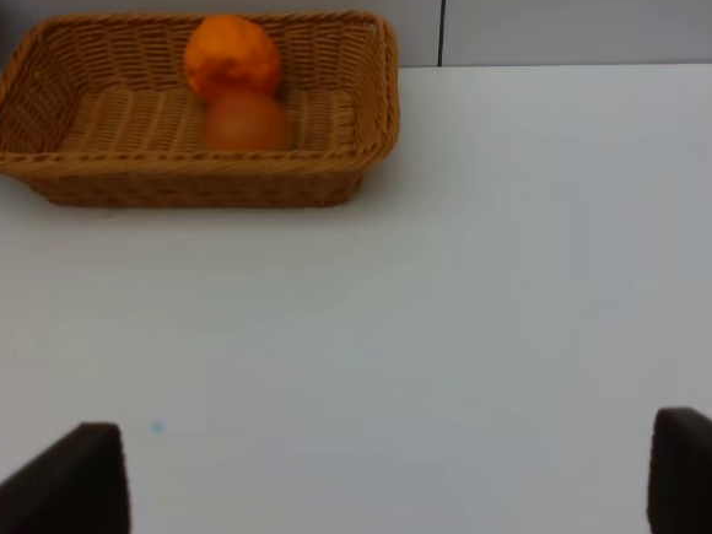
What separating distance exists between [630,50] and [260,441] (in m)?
0.48

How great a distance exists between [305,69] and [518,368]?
32.9cm

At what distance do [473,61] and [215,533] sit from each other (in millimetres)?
472

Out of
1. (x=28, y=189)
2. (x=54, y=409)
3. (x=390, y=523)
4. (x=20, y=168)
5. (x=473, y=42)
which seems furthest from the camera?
(x=473, y=42)

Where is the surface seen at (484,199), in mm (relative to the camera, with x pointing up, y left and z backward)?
(51, -96, -556)

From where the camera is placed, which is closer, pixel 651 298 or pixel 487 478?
pixel 487 478

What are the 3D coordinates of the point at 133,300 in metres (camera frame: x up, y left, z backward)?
(-0.022, 0.149, -0.497)

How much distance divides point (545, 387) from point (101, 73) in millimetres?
455

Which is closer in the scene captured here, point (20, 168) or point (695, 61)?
point (20, 168)

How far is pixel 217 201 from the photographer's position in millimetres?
542

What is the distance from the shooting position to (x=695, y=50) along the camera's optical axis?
66.6cm

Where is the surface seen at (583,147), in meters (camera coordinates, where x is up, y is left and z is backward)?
(0.095, -0.182, -0.593)

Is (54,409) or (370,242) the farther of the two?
(370,242)

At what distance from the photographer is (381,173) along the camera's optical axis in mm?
579

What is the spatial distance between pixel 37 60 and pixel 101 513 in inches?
22.28

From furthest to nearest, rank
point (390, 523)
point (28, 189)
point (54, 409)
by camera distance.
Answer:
point (28, 189) → point (54, 409) → point (390, 523)

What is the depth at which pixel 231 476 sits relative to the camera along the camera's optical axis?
408 mm

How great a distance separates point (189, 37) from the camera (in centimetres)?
62.2

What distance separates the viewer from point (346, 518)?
1.277 feet

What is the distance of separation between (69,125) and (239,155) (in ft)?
0.67

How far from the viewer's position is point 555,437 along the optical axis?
0.42 metres

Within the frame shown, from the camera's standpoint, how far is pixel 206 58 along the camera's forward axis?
1.844 feet

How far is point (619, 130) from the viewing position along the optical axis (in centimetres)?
60.7
